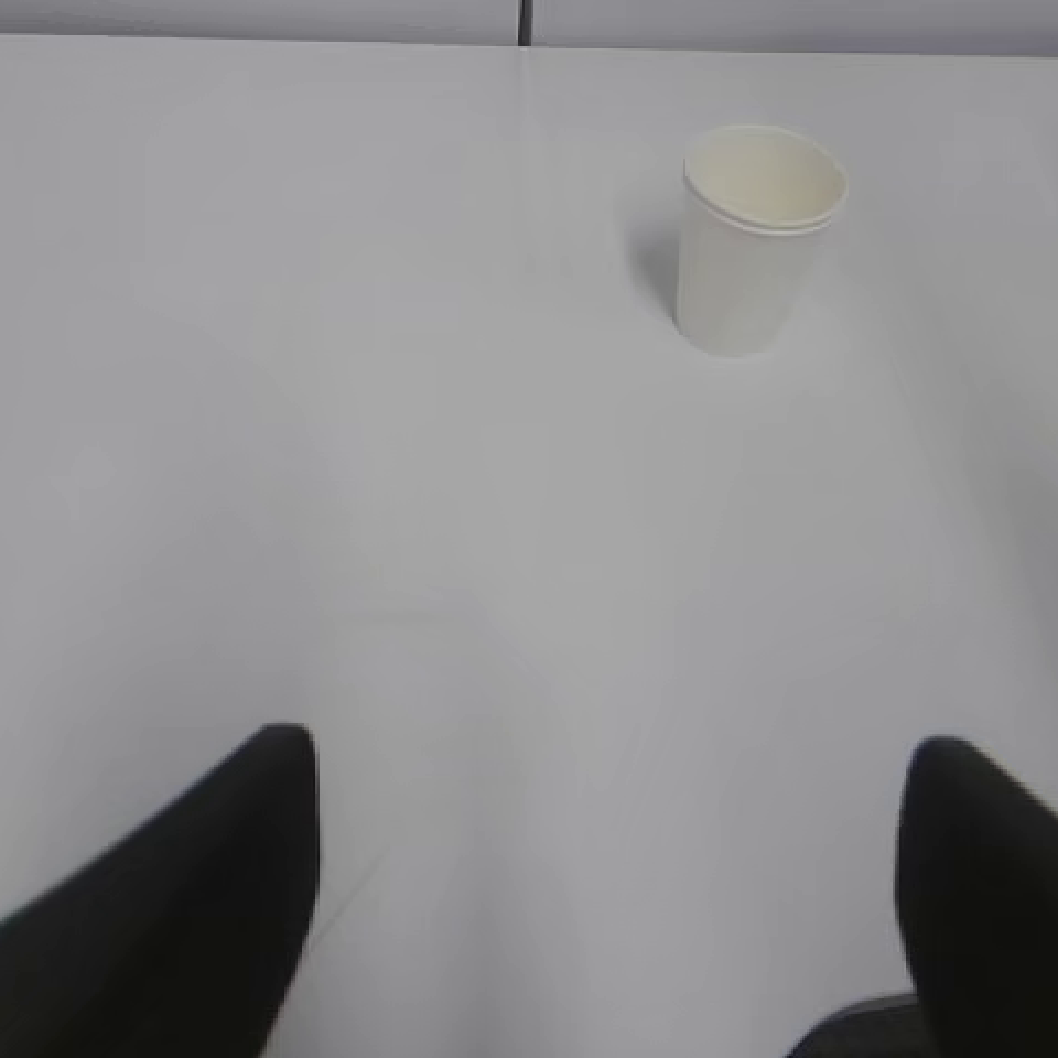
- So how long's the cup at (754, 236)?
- close to 9.9 centimeters
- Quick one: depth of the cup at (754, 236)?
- Depth: 44.9 centimeters.
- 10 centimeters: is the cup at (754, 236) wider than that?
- no
